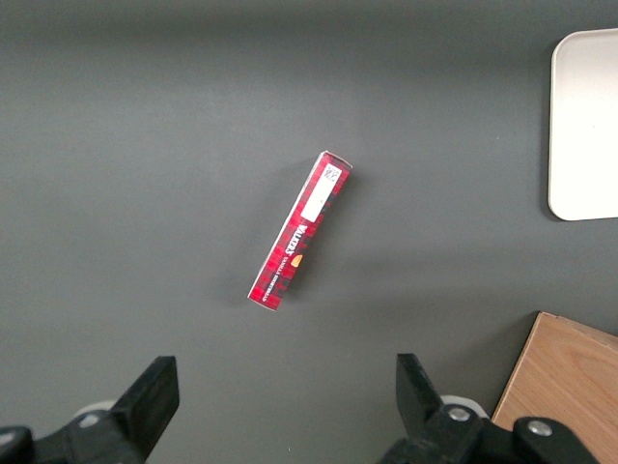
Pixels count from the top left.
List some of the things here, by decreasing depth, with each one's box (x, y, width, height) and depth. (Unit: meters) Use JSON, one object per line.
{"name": "white plastic tray", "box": [548, 29, 70, 191], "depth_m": 0.552}
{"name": "red plaid box", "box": [248, 152, 103, 158], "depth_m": 0.455}

